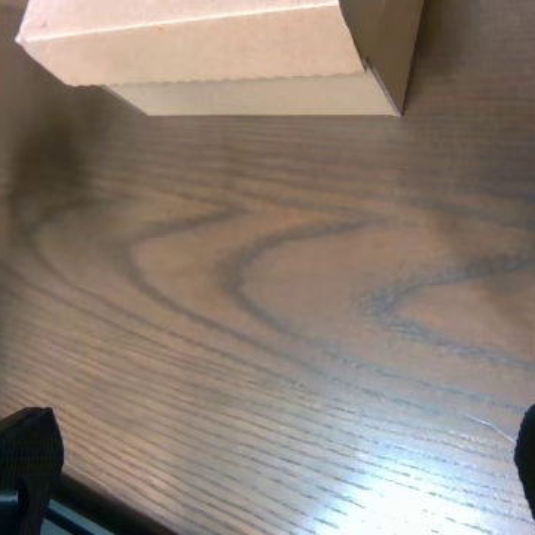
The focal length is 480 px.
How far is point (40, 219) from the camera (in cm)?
39.7
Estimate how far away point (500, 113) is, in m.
0.24
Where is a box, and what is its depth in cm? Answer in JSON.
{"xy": [189, 57], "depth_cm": 23.4}
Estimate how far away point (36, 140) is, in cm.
41.9
